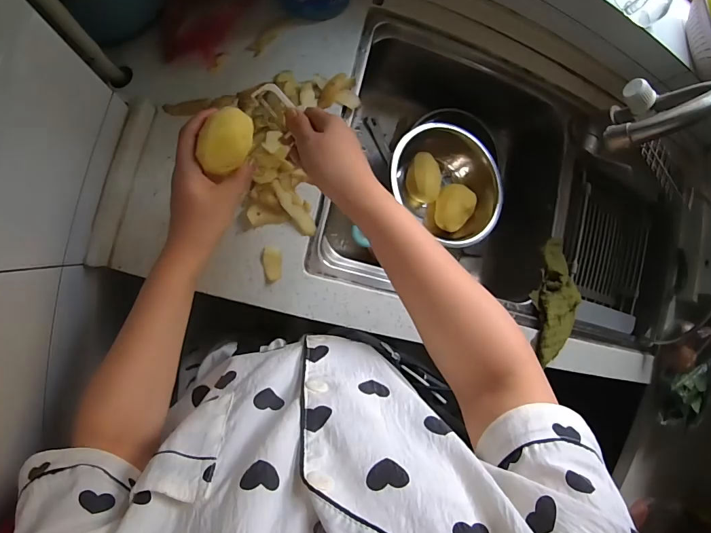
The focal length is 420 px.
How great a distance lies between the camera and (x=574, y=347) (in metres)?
0.640

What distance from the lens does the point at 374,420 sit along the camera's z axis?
27.0 centimetres

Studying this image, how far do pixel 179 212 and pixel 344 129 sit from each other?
0.568 feet

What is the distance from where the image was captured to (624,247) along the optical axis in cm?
78.2

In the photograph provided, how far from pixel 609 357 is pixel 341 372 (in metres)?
0.615

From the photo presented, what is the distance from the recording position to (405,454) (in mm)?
241

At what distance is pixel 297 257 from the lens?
0.546 metres

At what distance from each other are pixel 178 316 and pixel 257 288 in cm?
18.2

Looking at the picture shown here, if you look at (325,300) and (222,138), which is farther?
(325,300)

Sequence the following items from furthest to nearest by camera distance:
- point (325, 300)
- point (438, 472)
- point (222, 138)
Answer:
point (325, 300) → point (222, 138) → point (438, 472)

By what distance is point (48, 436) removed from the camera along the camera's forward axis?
1.258ft

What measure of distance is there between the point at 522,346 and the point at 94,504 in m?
0.328

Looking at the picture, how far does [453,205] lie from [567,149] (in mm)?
241

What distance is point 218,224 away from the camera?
37.2cm

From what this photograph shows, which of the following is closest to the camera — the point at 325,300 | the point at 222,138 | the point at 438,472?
the point at 438,472

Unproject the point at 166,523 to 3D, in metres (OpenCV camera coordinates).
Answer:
(-0.102, 0.149, 0.187)

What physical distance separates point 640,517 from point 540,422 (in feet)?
2.543

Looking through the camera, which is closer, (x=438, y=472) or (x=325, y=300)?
(x=438, y=472)

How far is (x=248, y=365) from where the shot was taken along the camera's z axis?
358 millimetres

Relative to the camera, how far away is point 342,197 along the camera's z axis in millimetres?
348

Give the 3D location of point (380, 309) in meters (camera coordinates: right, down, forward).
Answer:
(0.035, 0.059, 0.569)

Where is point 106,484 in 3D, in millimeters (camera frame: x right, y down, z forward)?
(-164, 151, 218)
